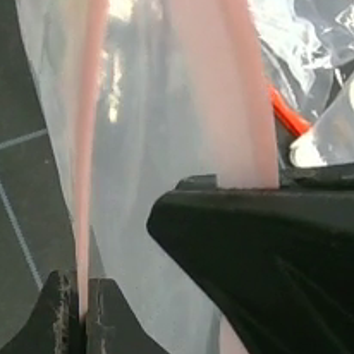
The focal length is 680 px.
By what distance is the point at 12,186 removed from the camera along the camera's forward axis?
13.01 inches

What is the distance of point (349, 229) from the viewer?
0.118 m

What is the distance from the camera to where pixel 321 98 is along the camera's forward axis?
0.508 m

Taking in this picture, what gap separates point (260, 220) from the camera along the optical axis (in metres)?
0.135

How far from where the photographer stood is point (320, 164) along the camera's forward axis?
48.1cm

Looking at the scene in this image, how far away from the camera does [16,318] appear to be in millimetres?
315

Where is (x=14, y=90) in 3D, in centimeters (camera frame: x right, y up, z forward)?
(-8.4, 4.5, 34.4)

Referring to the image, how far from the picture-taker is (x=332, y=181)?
137mm

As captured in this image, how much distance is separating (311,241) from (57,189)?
0.238m

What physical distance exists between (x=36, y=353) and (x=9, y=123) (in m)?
0.257

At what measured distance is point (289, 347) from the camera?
0.142 m

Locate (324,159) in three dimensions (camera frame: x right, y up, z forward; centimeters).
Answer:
(10.1, 1.2, 48.6)

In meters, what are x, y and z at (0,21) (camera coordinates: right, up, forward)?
(-0.092, 0.081, 0.348)

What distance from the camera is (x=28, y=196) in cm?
33.5
